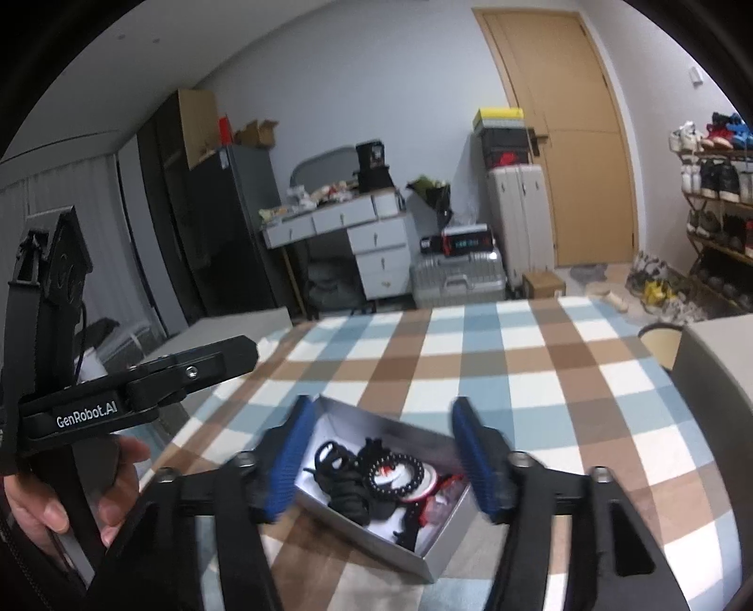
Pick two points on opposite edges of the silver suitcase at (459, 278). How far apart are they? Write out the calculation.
Physical span ≈ 46.8 cm
Edges: (412, 283), (505, 274)
Apparent span = √((505 - 412)² + (283 - 274)²) = 93 px
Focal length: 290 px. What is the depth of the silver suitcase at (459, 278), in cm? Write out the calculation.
Distance from the camera = focal length × physical span / apparent span = 290 × 46.8 / 93 = 145.9 cm
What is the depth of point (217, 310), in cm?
224.0
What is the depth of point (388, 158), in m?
1.799
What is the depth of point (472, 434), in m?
0.090
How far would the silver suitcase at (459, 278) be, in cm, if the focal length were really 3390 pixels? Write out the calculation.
Distance from the camera = focal length × physical span / apparent span = 3390 × 46.8 / 93 = 1705.9 cm
